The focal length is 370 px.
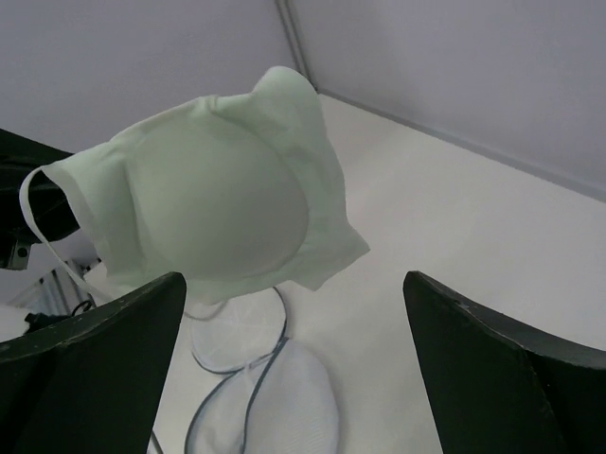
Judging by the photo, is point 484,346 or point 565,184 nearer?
point 484,346

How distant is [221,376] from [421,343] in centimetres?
48.1

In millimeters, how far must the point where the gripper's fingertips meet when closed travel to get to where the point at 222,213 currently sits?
67

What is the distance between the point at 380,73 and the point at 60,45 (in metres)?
0.597

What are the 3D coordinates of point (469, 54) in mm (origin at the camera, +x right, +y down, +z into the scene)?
(264, -279, 583)

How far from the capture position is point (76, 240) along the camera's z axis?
81.2cm

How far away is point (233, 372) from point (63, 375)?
502 millimetres

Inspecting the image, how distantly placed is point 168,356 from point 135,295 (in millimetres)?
31

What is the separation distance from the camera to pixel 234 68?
853 mm

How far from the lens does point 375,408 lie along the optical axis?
46.2 centimetres

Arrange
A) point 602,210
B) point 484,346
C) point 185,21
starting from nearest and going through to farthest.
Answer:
point 484,346 < point 602,210 < point 185,21

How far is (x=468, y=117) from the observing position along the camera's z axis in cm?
66.7

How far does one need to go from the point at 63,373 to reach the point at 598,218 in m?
0.661

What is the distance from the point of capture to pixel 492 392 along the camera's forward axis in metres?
0.084

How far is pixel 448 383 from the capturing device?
10.8 centimetres

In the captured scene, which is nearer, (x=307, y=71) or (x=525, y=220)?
(x=525, y=220)

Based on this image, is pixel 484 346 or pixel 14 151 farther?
pixel 14 151

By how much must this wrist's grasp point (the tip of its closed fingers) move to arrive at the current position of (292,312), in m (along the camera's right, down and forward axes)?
(-0.013, 0.109, 0.431)

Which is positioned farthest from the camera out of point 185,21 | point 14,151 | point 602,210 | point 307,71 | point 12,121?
point 307,71

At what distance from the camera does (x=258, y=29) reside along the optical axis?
84.3 centimetres

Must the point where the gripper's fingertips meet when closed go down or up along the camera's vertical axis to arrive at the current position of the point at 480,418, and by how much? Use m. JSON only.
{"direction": "down", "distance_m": 0.026}

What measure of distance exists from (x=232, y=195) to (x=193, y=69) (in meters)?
0.718

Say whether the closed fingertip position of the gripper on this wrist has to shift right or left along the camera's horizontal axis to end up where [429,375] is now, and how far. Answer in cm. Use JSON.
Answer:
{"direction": "right", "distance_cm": 4.6}

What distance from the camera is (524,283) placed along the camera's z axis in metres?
0.502

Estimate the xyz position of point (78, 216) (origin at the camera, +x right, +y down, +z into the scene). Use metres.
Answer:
(-0.115, -0.007, 0.189)

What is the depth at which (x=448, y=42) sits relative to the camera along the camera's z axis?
59.6 centimetres

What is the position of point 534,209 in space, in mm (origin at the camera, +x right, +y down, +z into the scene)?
(358, -32, 569)
